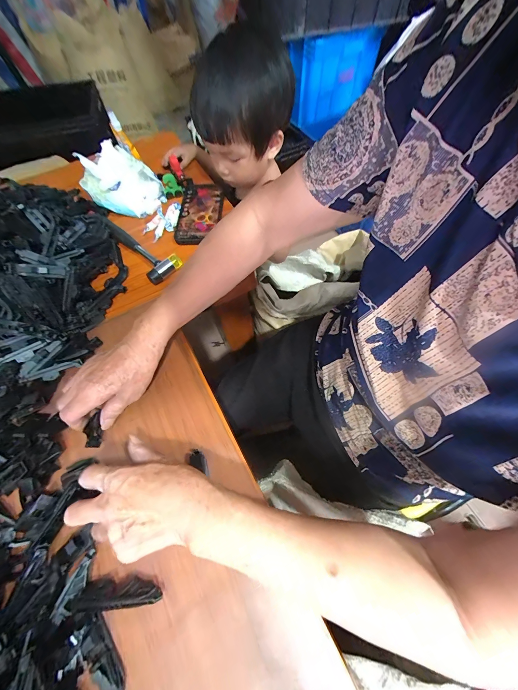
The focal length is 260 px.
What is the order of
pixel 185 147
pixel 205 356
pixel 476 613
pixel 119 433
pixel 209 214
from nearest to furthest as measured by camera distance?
pixel 476 613
pixel 119 433
pixel 209 214
pixel 185 147
pixel 205 356

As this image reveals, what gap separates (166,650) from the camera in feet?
0.803

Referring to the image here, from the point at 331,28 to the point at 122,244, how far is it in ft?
4.332

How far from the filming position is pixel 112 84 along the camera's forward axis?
1710mm

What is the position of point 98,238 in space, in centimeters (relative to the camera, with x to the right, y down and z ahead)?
(-27.9, -18.5, 45.0)

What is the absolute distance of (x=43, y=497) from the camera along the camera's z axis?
28.2 cm

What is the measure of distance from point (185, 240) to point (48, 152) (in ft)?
4.613

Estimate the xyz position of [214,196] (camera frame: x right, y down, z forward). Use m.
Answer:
(-0.090, -0.302, 0.524)

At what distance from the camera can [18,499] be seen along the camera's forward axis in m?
0.293

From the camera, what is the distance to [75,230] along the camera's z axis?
0.440 meters

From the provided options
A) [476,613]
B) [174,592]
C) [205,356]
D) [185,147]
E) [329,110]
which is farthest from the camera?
[329,110]

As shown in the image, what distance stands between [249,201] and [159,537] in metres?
0.364

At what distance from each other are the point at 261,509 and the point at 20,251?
0.474m

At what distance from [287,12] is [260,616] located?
63.56 inches

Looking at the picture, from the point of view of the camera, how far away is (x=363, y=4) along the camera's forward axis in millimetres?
974

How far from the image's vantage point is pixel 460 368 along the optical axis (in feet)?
0.679

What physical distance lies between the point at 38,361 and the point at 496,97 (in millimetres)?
512

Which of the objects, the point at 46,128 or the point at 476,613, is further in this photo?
the point at 46,128

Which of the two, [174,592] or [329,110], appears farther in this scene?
[329,110]

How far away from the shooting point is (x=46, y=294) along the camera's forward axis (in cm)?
37.0

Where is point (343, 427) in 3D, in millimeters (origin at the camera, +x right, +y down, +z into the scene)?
(118, 115, 362)

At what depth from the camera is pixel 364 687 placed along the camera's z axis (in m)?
0.282

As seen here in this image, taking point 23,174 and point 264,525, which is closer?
point 264,525
